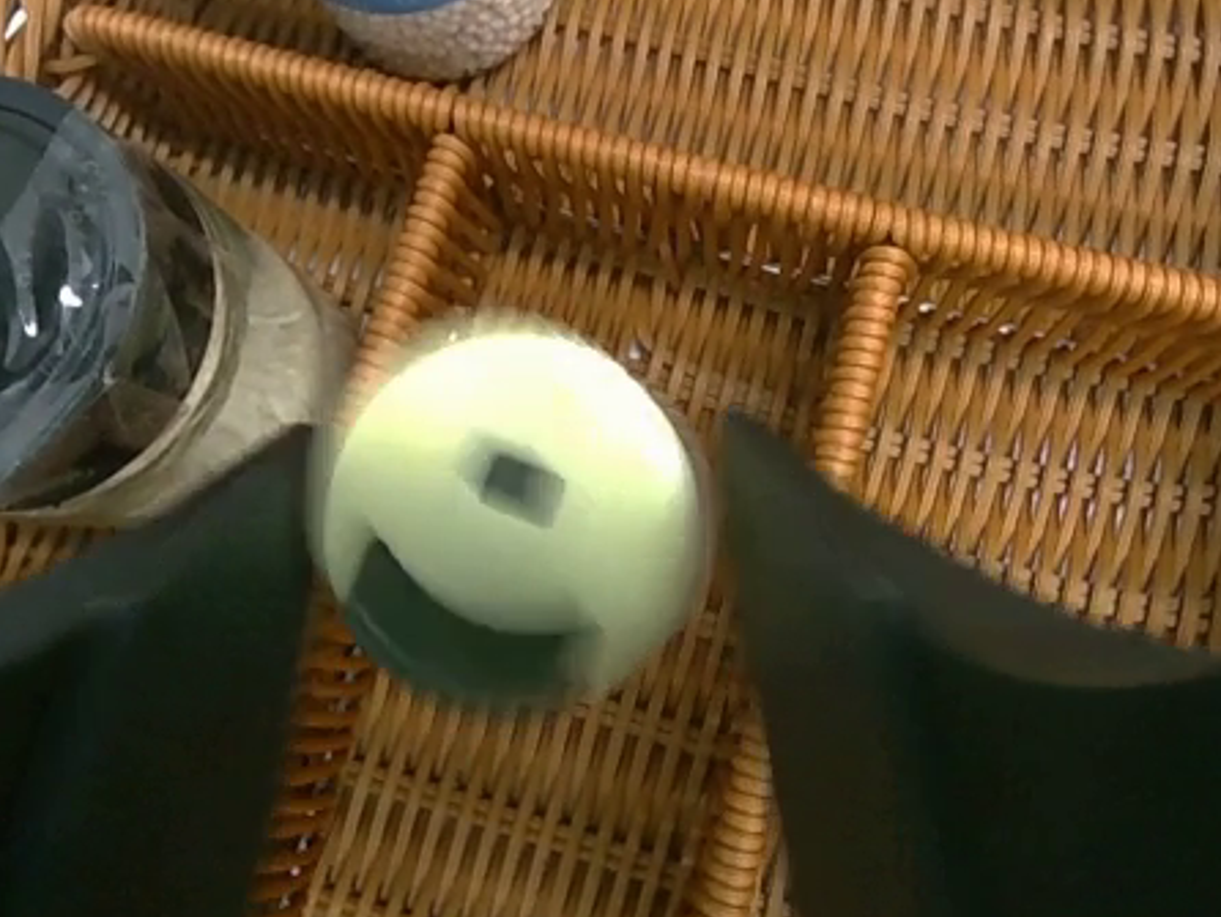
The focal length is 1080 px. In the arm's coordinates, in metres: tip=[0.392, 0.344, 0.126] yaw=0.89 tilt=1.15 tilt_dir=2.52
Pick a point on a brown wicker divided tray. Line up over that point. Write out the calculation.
Brown wicker divided tray: pixel (965, 119)
Spot straight below the gripper: (521, 444)
Error right in the image ≈ 0.088 m
Error up in the image ≈ 0.084 m
Image right, in the arm's axes = (cos(yaw), sin(yaw)) = (cos(0.89), sin(0.89)) = (0.629, 0.777)
Image up, in the arm's axes = (-sin(yaw), cos(yaw)) = (-0.777, 0.629)
Move = error right × image right + error up × image up = 0.088 × (0.629, 0.777) + 0.084 × (-0.777, 0.629) = (-0.010, 0.121) m
Target = tip + move = (0.392, 0.344) + (-0.010, 0.121) = (0.382, 0.465) m
Length of the move = √((-0.010)² + 0.121²) = 0.121 m
Lined up before moving (within 0.02 m)? 0.121 ≥ 0.02, so no
